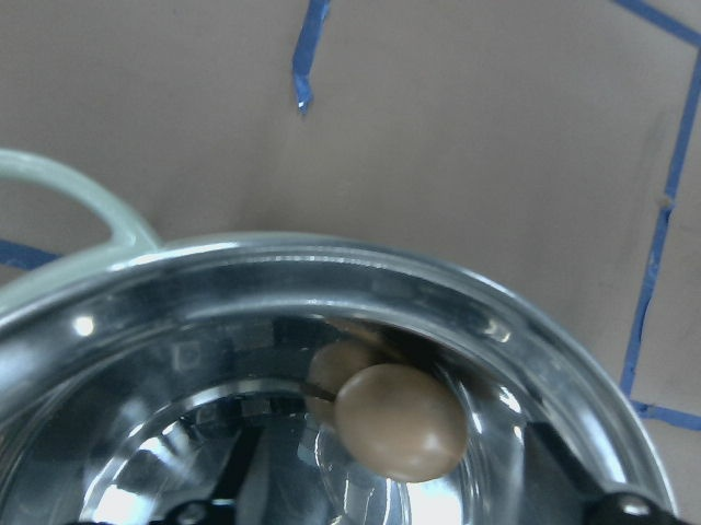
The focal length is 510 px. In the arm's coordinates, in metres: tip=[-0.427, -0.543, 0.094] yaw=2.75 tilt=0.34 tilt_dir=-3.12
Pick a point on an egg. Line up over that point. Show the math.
Egg: at (400, 421)
Where the gripper would land: (366, 424)
Gap right in the image ≈ 0.012 m
Gap up in the image ≈ 0.001 m
Image right, in the arm's axes = (cos(yaw), sin(yaw)) = (cos(2.75), sin(2.75)) = (-0.924, 0.382)
Image up, in the arm's axes = (-sin(yaw), cos(yaw)) = (-0.382, -0.924)
Move = gap right × image right + gap up × image up = 0.012 × (-0.924, 0.382) + 0.001 × (-0.382, -0.924) = (-0.011, 0.004) m
Goal = tip + move = (-0.427, -0.543) + (-0.011, 0.004) = (-0.438, -0.539) m
Distance to move = √((-0.011)² + 0.004²) = 0.012 m
Lined up before the move (within 0.02 m)? 0.012 < 0.02, so yes
